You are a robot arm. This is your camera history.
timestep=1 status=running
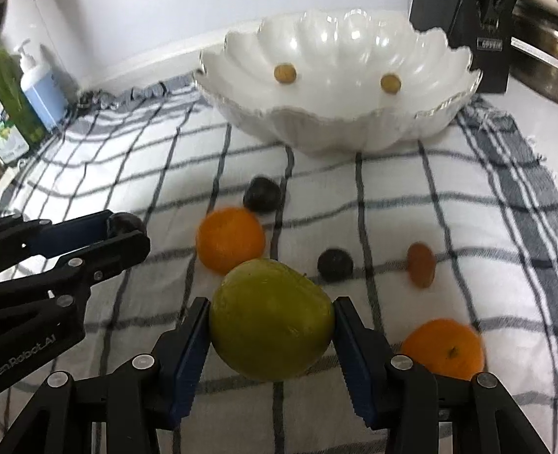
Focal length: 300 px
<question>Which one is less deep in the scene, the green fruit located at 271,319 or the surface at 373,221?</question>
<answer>the green fruit located at 271,319</answer>
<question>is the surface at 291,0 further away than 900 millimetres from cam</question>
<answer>no</answer>
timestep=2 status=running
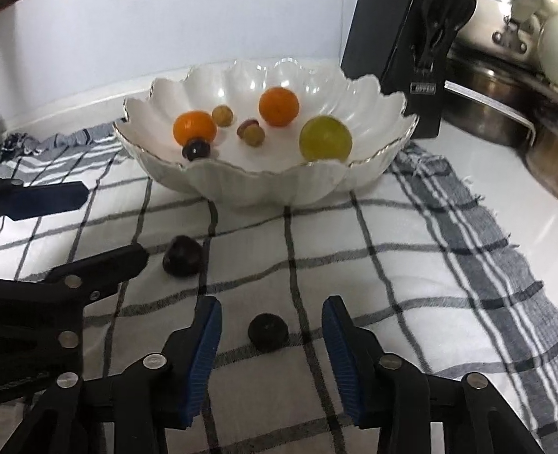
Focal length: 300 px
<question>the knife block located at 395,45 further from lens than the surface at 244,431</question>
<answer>yes</answer>
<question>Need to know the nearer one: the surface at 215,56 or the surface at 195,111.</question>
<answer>the surface at 195,111</answer>
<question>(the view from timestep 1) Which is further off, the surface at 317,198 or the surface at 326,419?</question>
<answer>the surface at 317,198</answer>
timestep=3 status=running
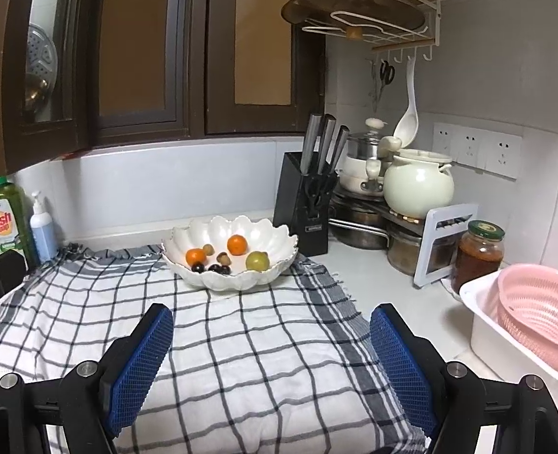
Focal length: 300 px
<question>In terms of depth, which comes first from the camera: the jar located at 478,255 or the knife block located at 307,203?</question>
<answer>the jar</answer>
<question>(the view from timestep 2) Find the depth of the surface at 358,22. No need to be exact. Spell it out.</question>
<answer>three hundred twenty-eight millimetres</answer>
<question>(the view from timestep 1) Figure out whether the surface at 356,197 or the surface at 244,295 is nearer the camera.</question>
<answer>the surface at 244,295</answer>
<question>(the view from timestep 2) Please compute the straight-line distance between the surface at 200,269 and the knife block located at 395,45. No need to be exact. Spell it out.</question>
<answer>three hundred four millimetres</answer>
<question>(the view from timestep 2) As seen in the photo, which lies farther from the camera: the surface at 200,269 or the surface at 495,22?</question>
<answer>the surface at 495,22</answer>
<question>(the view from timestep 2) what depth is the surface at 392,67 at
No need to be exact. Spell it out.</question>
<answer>two hundred ninety-six millimetres</answer>
